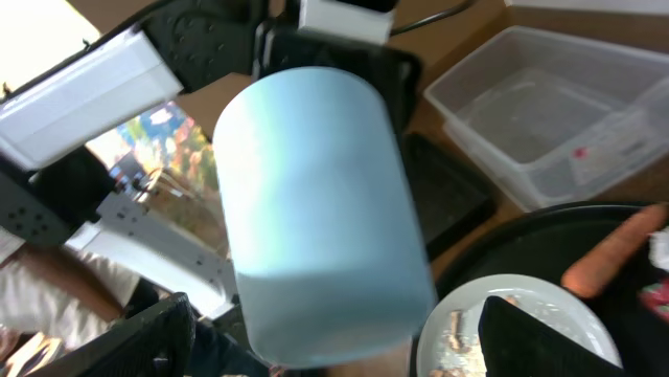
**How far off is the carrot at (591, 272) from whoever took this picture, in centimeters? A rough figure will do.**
33 cm.

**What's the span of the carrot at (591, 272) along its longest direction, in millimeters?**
124 mm.

